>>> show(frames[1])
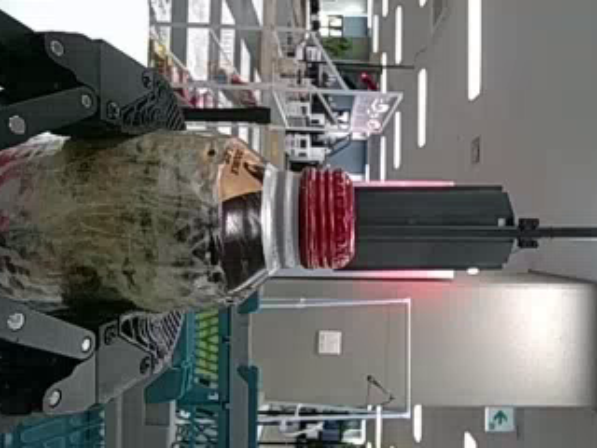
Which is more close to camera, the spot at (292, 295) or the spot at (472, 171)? spot at (292, 295)
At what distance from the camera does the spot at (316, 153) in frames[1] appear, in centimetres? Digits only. 834
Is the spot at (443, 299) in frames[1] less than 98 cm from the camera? no
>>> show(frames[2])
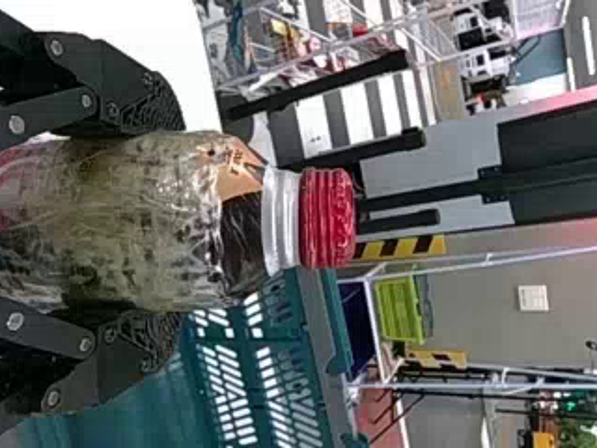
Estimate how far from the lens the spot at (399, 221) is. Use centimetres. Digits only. 163
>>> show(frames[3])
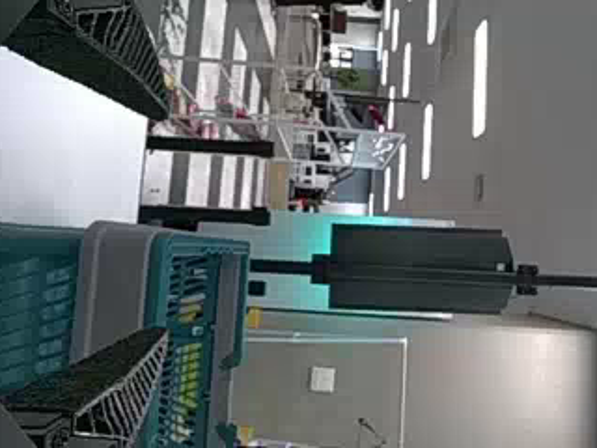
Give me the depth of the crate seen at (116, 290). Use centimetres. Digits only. 30
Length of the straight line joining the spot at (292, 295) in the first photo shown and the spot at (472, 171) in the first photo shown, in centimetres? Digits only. 286
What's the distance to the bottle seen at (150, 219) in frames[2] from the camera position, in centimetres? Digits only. 14
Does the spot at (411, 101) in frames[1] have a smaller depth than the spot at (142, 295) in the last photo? no
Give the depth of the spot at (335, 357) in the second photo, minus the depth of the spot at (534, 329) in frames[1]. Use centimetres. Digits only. -175
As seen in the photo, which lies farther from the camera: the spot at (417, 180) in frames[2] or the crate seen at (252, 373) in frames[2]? spot at (417, 180) in frames[2]
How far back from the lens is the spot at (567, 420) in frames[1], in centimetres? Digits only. 242
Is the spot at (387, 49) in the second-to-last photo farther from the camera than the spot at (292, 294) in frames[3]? no
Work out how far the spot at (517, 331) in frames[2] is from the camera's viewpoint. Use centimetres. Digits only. 193
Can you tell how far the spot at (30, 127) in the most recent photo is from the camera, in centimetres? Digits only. 52
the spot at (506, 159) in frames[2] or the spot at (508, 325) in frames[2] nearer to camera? spot at (506, 159) in frames[2]
